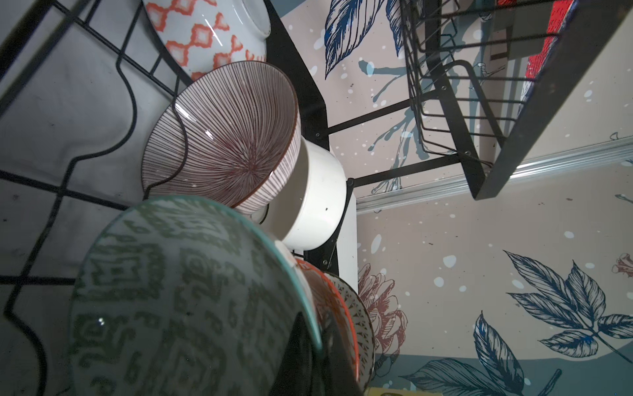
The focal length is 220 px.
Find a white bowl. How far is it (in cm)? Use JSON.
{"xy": [212, 33], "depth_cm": 16.3}
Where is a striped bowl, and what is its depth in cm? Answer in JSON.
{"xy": [238, 108], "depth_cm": 16.9}
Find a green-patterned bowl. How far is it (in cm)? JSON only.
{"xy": [190, 297], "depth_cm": 13.3}
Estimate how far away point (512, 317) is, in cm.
46.9
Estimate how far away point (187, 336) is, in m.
0.130
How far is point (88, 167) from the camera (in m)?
0.131
